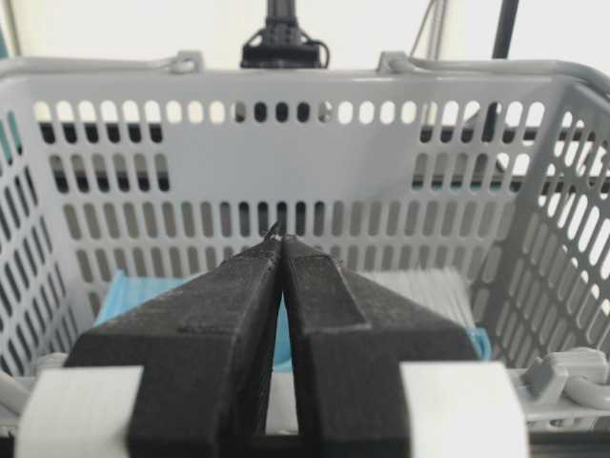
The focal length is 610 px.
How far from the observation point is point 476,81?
0.398 metres

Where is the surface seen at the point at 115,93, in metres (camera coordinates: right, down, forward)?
(-0.118, -0.087, 0.402)

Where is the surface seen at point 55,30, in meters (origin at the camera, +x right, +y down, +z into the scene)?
(-0.395, -0.323, 1.001)

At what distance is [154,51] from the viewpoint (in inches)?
39.73

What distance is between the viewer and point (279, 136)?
431 mm

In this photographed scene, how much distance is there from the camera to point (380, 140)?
43.8 cm

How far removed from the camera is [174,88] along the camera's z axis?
400 mm

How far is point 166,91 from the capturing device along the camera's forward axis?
1.315ft

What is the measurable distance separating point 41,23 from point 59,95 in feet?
2.275

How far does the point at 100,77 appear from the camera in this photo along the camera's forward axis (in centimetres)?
39.4

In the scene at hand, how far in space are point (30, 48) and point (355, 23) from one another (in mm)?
547

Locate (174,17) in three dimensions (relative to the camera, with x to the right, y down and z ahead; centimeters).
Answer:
(-19.2, -33.5, 97.8)

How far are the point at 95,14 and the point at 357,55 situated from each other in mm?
436

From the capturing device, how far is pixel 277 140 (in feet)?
1.418

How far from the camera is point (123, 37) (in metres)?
1.001
